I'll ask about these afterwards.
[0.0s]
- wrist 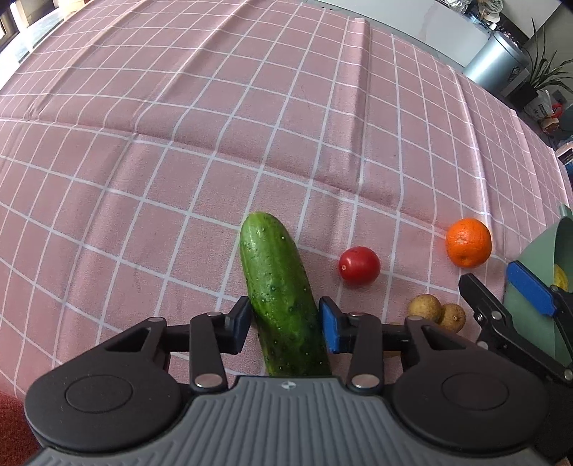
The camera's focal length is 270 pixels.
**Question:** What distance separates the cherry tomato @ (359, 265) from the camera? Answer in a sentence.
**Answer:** I'd estimate 16.4 centimetres.

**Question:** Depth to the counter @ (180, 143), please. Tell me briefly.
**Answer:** 18.6 centimetres or so.

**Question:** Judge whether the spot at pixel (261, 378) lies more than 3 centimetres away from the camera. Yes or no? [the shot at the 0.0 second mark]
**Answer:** yes

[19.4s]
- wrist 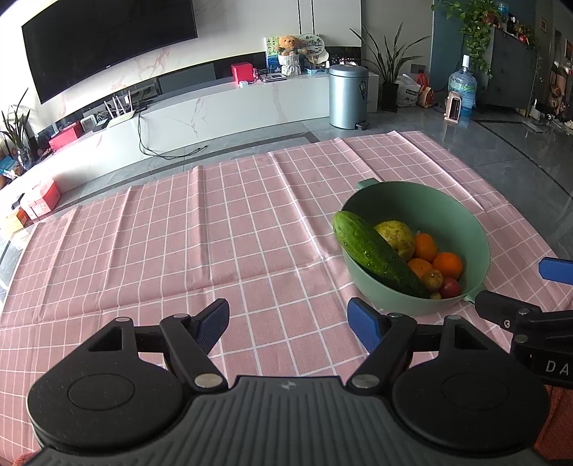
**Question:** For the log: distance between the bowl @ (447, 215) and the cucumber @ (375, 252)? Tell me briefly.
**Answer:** 17.3 centimetres or so.

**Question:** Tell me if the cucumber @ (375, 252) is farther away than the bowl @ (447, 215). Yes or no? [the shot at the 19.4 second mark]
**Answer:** no

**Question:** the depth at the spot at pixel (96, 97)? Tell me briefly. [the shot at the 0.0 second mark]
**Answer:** Maybe 18.5 centimetres.

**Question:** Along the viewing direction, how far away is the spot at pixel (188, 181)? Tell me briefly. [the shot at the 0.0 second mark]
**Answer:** 18.0 centimetres, roughly.

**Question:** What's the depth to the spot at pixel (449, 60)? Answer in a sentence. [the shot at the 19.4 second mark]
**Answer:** It's about 175.7 centimetres away.

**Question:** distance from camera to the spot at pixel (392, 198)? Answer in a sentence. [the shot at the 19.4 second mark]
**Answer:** It's roughly 35.8 centimetres from the lens.

